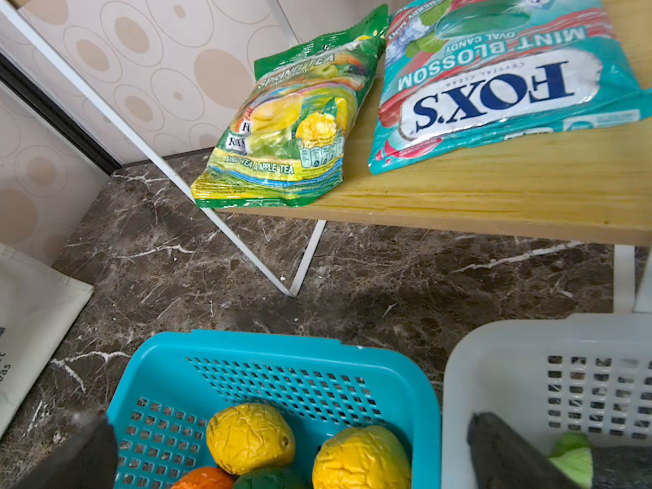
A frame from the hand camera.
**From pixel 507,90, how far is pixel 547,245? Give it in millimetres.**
The Euclidean distance from pixel 507,90 to pixel 547,245 measures 193 mm.

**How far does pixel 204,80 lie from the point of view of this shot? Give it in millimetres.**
Measured from the camera, pixel 204,80 is 592 mm away.

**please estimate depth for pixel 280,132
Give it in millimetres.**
The camera is separated from pixel 280,132 by 245 mm.

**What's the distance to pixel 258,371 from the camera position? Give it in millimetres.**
Seen from the camera, pixel 258,371 lies at a depth of 287 mm.

